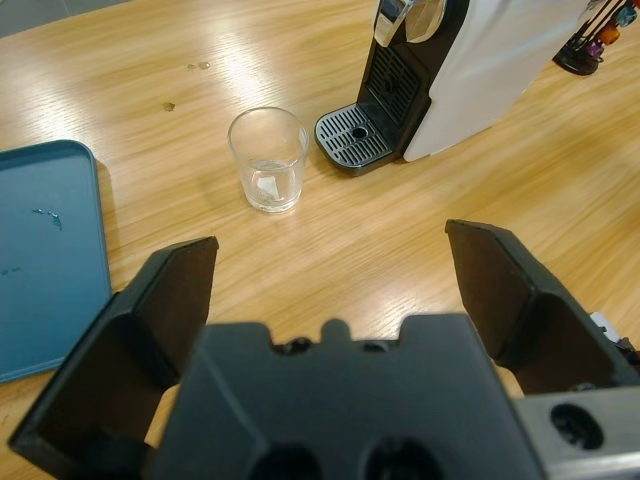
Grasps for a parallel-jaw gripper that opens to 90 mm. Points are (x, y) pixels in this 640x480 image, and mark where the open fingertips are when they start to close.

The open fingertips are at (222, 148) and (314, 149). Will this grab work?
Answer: Yes

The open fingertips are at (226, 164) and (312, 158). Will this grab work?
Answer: Yes

